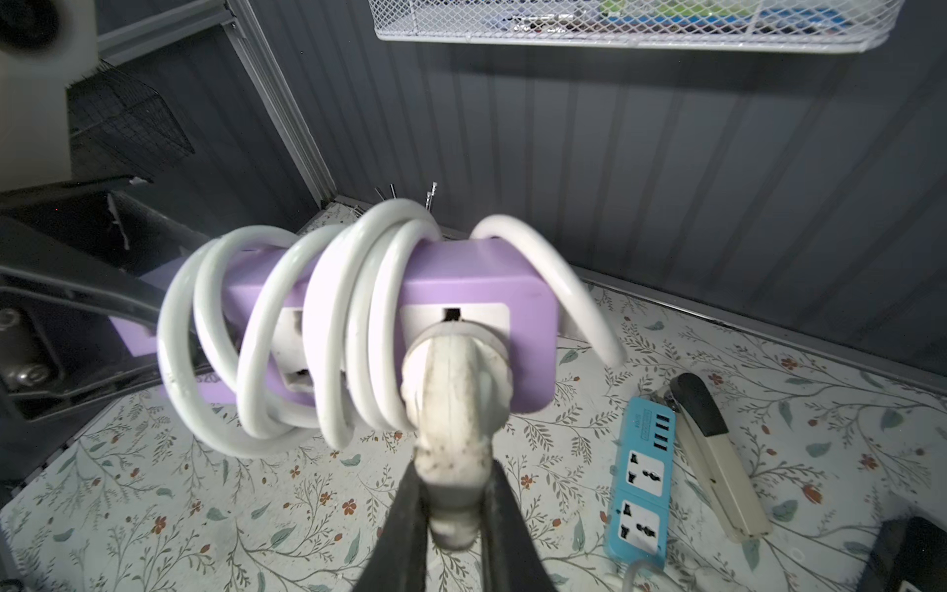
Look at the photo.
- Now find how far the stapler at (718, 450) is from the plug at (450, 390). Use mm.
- My estimate is 394 millimeters.
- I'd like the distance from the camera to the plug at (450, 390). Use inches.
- 3.2 inches, roughly.
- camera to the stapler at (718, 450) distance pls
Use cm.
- Maybe 33.9 centimeters.
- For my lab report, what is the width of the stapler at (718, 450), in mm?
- Somewhere near 51 millimeters.
